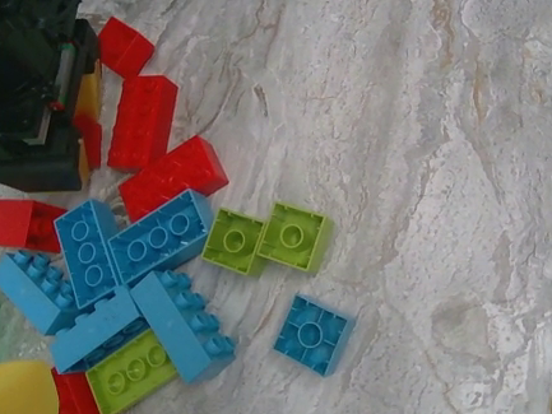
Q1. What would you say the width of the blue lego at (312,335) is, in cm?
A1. Around 3.4 centimetres across.

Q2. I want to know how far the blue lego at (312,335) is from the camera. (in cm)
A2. 26.0 centimetres.

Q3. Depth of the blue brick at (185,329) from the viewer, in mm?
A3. Around 270 millimetres.

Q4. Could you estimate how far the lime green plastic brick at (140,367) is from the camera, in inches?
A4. It's 11.8 inches away.

